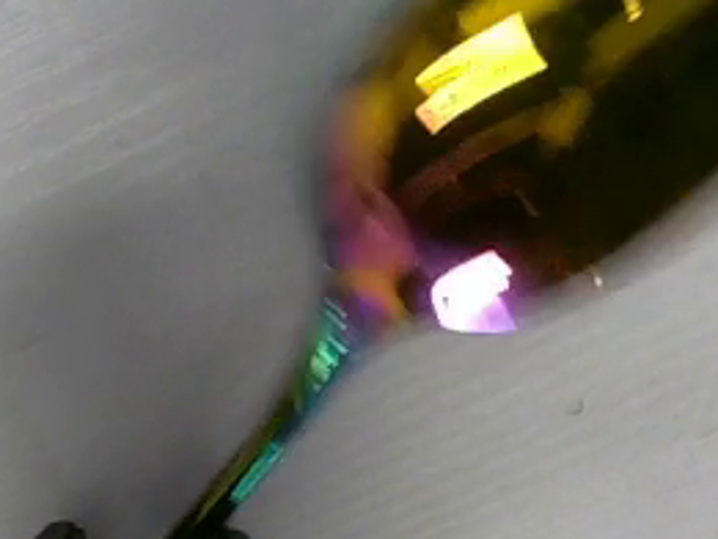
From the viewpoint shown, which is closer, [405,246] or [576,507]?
[405,246]

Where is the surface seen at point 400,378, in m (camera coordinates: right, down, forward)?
(0.005, 0.014, 0.140)

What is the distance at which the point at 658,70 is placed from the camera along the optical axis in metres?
0.111

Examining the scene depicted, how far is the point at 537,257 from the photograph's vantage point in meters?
0.119

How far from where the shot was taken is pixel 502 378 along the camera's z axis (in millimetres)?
142

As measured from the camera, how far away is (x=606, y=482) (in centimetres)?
15.0

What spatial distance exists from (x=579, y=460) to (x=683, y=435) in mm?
14

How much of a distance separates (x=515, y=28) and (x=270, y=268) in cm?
3.9

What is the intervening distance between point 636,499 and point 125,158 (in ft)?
0.273

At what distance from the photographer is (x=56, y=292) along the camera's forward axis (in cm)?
12.8

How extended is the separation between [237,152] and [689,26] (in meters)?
0.048

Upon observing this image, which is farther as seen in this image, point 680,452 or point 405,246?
point 680,452

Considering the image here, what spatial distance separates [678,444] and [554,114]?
0.058 m

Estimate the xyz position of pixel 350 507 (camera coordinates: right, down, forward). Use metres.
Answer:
(-0.001, 0.032, 0.145)

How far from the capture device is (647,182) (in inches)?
4.54

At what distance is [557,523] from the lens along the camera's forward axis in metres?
0.152

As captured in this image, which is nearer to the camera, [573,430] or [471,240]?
[471,240]

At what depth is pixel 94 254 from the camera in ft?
0.418

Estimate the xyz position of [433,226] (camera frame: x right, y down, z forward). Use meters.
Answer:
(0.008, -0.004, 0.119)

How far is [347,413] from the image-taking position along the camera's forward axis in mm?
140

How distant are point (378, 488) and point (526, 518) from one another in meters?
0.022
